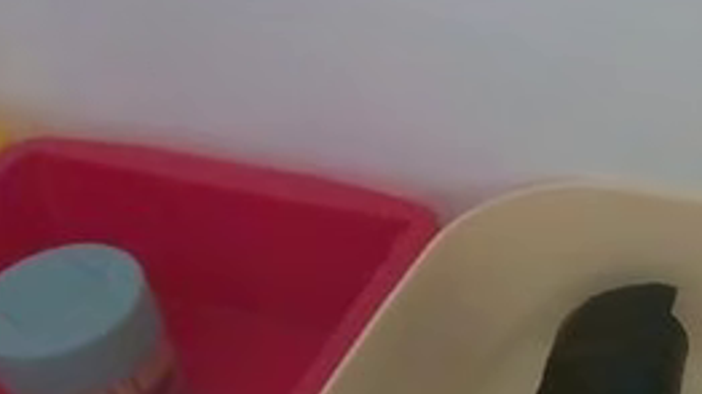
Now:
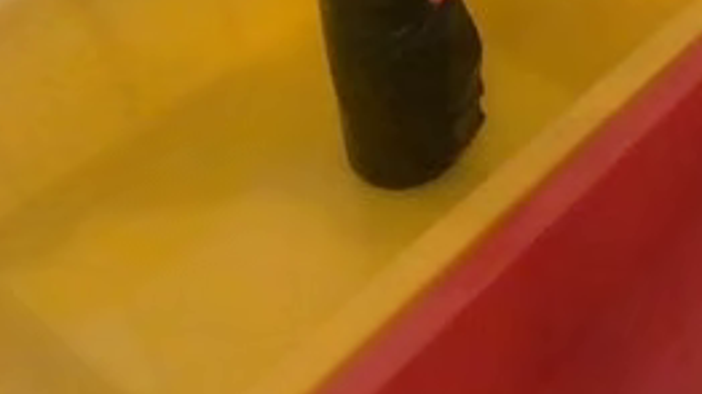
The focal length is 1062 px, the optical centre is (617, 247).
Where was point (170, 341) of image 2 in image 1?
out of view
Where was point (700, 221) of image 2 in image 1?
hidden
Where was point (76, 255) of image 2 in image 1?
out of view
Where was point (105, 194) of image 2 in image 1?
out of view
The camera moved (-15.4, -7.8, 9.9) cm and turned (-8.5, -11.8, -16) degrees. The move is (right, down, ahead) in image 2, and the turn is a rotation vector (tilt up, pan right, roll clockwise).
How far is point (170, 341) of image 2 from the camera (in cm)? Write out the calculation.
Match in image 1: out of view, so can't triangulate
Depth by eye ≈ 31.6 cm
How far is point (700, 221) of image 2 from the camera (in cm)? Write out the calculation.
Match in image 1: hidden, so can't triangulate
Depth by eye ≈ 35.2 cm
